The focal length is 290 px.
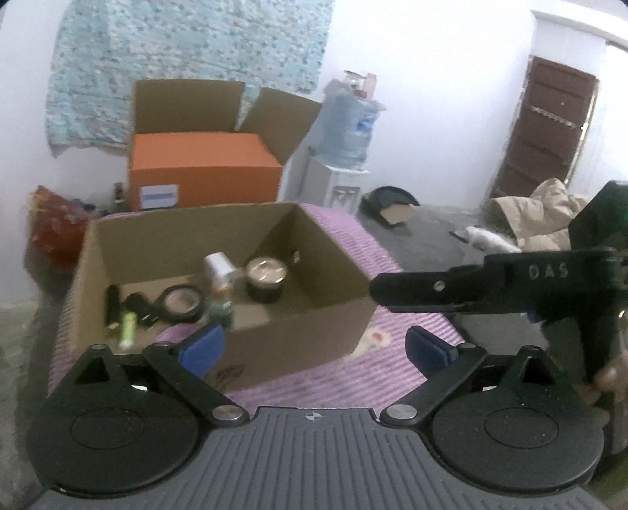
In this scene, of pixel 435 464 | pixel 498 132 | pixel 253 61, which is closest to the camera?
pixel 435 464

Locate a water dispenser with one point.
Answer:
(345, 157)

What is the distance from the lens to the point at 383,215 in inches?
73.12

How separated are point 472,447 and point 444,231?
2242 millimetres

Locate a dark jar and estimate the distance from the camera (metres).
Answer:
(265,280), 0.384 metres

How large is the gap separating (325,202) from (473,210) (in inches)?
76.72

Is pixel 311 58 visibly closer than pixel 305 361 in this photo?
No

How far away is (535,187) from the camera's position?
2.21 meters

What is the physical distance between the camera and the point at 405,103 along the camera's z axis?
1.67 metres

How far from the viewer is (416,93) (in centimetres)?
165.8

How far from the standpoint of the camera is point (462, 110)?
1.90 metres

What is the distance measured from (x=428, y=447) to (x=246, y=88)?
1.49 m

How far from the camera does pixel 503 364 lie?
0.08 m

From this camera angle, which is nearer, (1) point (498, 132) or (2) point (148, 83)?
(2) point (148, 83)

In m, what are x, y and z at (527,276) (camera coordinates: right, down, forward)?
(0.091, 0.008, 0.102)

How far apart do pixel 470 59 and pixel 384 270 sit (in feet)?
7.16

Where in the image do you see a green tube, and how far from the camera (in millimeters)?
(128, 333), 285 millimeters

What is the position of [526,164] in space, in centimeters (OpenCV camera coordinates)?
(209.3, -93.2, 226.4)

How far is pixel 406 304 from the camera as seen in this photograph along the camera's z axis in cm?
14.4

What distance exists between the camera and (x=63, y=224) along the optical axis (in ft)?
2.35

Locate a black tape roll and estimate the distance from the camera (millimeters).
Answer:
[181,303], 354 millimeters

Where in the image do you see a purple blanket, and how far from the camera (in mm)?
(392,368), 355 mm

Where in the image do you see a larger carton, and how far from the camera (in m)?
[184, 106], 0.856 m
